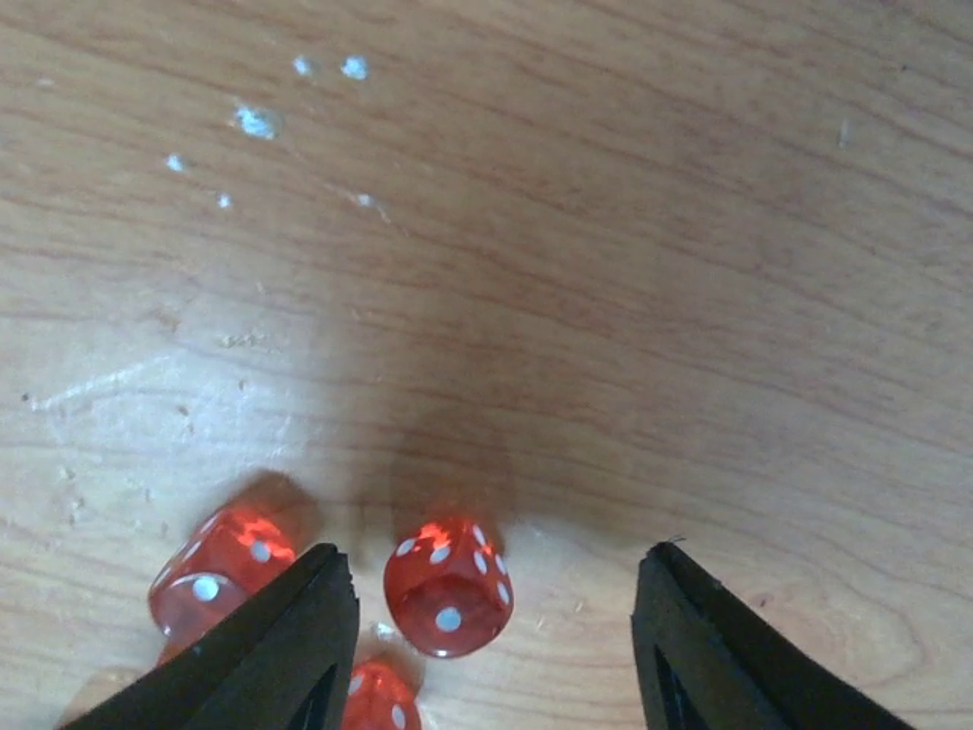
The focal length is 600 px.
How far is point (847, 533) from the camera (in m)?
0.11
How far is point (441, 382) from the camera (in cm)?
9.3
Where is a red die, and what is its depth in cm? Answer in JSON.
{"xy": [447, 581], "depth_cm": 8.9}
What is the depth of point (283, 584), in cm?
7.3
